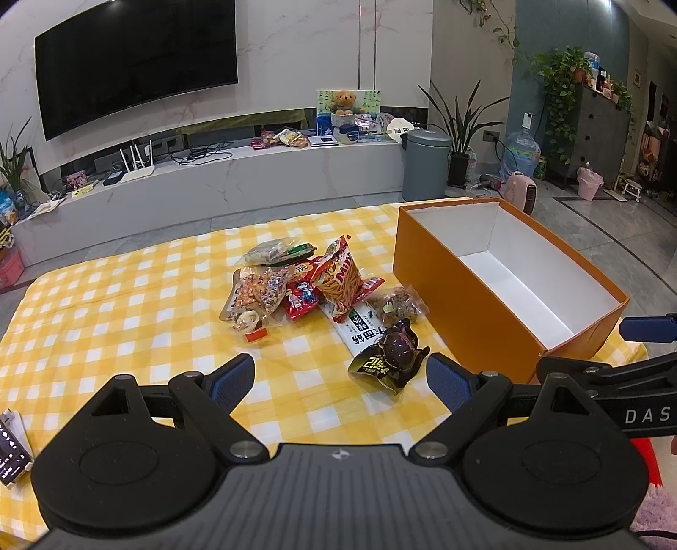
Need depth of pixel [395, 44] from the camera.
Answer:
About 1.44 metres
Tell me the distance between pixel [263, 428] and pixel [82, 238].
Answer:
About 1.77 metres
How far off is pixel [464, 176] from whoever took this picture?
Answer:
About 1.83 metres
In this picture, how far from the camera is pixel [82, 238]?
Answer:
About 1.34 metres
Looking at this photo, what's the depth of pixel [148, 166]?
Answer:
About 1.42 metres
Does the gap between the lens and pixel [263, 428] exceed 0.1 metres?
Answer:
Yes
